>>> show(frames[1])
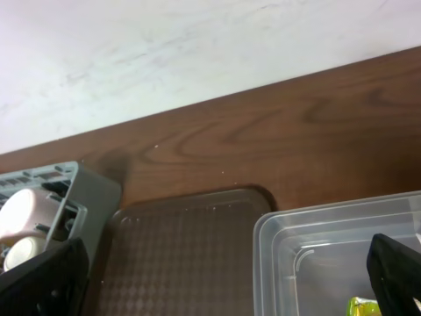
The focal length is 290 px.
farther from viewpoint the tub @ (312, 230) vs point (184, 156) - point (184, 156)
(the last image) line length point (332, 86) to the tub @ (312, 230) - 25 centimetres
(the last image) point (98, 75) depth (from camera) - 55 centimetres
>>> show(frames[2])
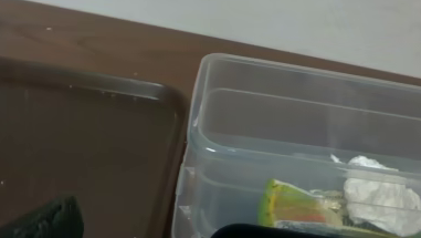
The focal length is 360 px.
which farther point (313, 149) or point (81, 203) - point (313, 149)
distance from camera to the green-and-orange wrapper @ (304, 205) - 29 centimetres
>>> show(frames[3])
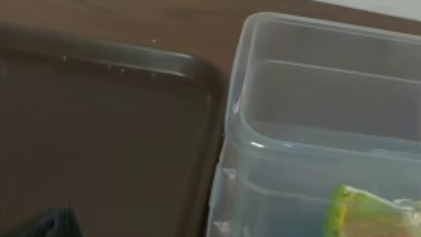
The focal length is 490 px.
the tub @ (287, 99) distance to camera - 34 centimetres
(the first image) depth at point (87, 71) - 54 centimetres
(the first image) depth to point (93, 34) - 47 centimetres
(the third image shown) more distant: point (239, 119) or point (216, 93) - point (216, 93)
